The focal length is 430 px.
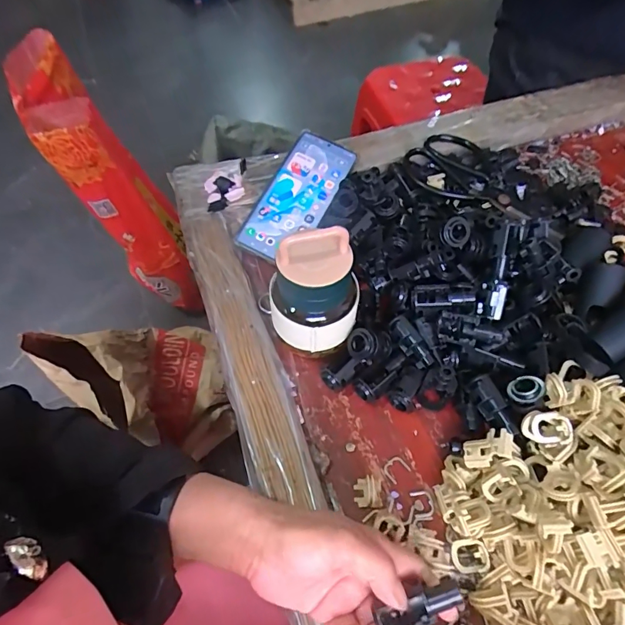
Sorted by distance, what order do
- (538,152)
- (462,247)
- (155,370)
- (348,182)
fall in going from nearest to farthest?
(462,247) < (348,182) < (538,152) < (155,370)

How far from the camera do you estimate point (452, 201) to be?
481 mm

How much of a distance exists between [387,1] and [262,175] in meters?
2.067

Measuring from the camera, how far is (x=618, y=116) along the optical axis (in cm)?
58.0

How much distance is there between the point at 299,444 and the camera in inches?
13.82

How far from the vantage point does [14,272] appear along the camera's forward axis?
1.366 meters

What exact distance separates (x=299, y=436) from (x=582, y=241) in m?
0.318

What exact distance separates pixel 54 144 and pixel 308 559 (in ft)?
2.445

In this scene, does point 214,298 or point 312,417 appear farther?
point 214,298

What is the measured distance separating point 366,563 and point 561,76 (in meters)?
0.650

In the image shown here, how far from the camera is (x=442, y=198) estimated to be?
0.482 metres

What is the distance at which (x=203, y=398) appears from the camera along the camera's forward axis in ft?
2.892

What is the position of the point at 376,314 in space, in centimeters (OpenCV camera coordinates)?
(6.2, 0.2, 41.6)

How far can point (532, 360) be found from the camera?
1.156ft

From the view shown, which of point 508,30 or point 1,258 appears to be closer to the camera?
point 508,30

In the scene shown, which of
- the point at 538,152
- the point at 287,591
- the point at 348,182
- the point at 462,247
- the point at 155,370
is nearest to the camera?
the point at 287,591

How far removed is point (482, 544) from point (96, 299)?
1338 millimetres

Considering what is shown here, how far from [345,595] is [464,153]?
477mm

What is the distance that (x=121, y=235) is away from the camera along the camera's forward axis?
89.6 cm

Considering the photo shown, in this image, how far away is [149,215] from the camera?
90.1 cm

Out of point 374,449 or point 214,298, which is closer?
point 374,449

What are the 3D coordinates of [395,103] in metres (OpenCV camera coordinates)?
(0.208, -0.527, 1.087)

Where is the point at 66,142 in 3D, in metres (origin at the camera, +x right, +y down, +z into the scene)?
(-0.396, -0.274, 0.694)
